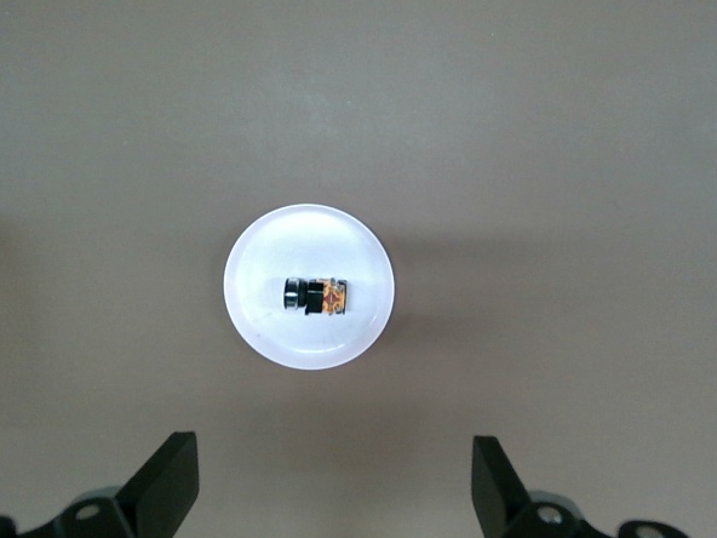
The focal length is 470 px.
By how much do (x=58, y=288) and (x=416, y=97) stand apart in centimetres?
44.8

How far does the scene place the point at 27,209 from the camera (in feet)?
1.692

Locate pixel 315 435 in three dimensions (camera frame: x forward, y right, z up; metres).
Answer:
(0.564, -0.052, -0.202)

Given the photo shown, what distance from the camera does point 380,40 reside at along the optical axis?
0.476 m

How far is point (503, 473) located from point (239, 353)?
0.462 meters

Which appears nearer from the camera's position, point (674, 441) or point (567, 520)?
point (567, 520)

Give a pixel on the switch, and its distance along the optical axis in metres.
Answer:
[319,296], 0.501 metres

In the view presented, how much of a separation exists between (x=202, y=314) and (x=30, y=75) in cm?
30.0

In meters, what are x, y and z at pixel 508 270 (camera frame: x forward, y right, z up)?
(0.520, 0.167, -0.002)

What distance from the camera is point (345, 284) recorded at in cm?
51.4

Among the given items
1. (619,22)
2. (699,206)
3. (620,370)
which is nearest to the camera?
(619,22)

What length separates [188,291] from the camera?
1.744 feet

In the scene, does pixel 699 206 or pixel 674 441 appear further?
pixel 674 441

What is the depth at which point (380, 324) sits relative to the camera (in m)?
0.520

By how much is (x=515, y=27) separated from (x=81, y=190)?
0.486m

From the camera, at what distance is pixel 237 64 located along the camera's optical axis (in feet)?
1.585

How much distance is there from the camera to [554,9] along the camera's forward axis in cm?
46.7

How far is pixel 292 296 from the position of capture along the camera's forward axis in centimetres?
50.3
